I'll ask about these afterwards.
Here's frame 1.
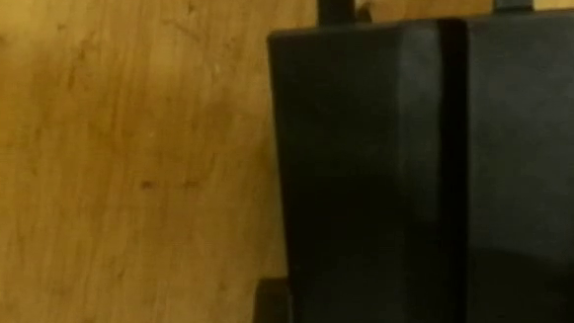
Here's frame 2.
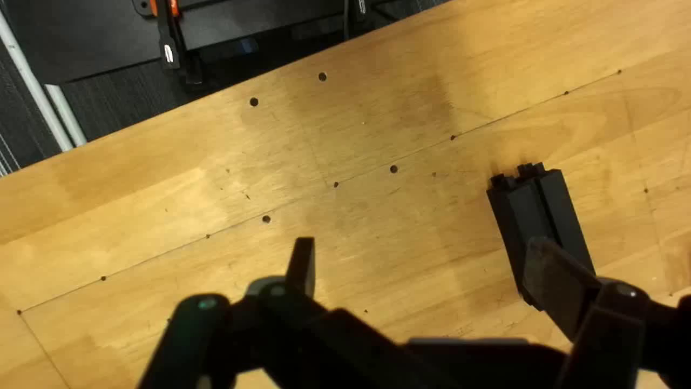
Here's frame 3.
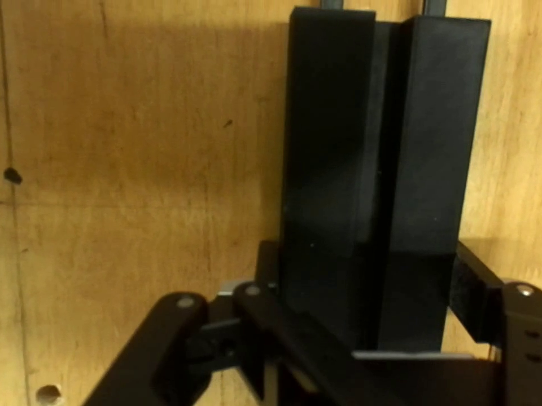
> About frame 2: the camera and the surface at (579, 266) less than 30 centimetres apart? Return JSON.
{"result": true}
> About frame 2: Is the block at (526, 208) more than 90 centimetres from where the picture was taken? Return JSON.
{"result": false}
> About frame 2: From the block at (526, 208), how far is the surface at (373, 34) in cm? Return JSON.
{"result_cm": 25.5}
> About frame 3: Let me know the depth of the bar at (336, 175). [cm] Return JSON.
{"result_cm": 13.8}
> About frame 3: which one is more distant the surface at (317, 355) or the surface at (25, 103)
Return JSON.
{"result": "surface at (25, 103)"}
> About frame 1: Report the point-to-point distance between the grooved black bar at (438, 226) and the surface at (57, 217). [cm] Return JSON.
{"result_cm": 9.5}
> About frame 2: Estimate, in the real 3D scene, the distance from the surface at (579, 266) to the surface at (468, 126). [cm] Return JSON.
{"result_cm": 35.4}
